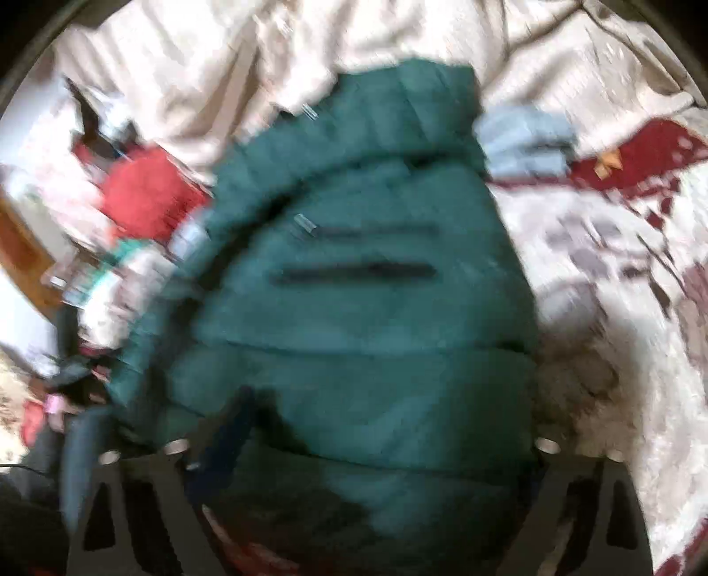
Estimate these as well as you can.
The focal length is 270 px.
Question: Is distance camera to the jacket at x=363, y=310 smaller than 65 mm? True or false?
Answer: false

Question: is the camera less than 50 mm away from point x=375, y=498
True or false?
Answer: false

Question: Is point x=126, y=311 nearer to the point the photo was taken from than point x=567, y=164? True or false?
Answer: false

